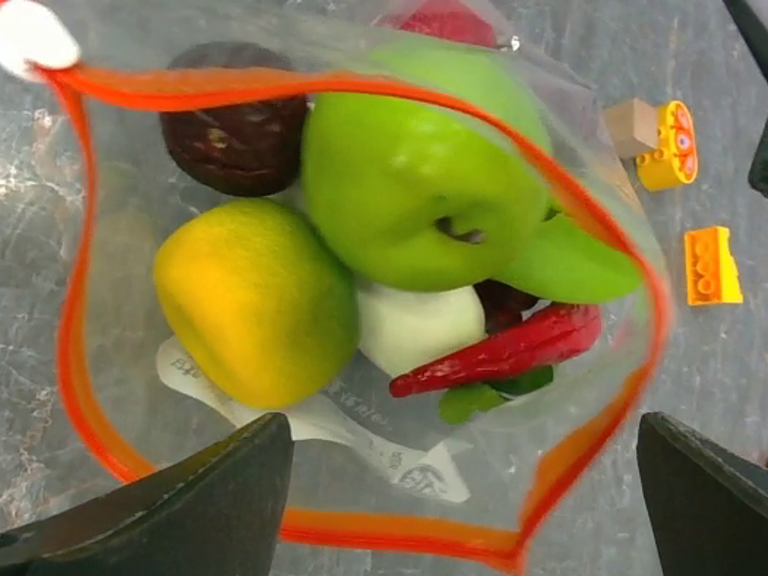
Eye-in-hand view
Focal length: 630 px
Q: Which is nearer to the fingertips of the gripper, the wooden cube seen at column 631, row 117 or the yellow fruit? Reply in plain English.
A: Should be the yellow fruit.
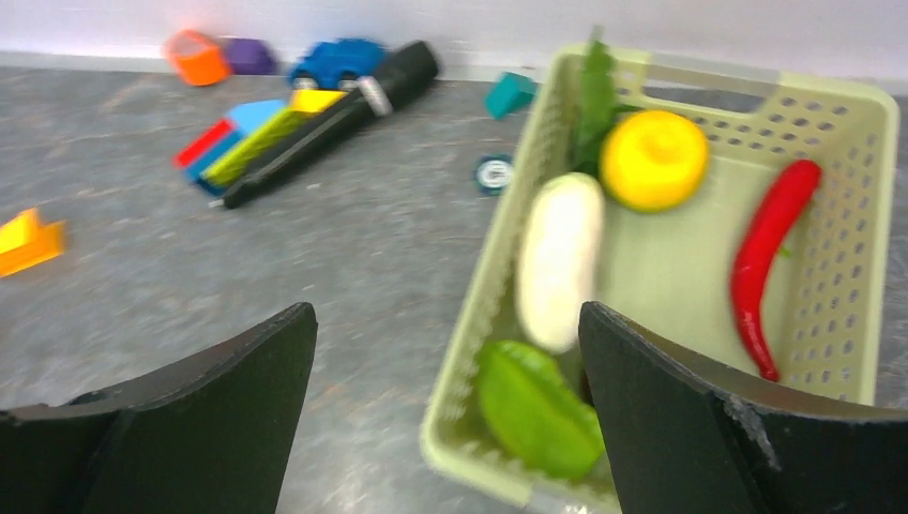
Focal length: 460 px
Q: Which is nearer to the fingertips of the gripper, the green fruit or the white radish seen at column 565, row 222? Reply in plain English.
A: Should be the green fruit.
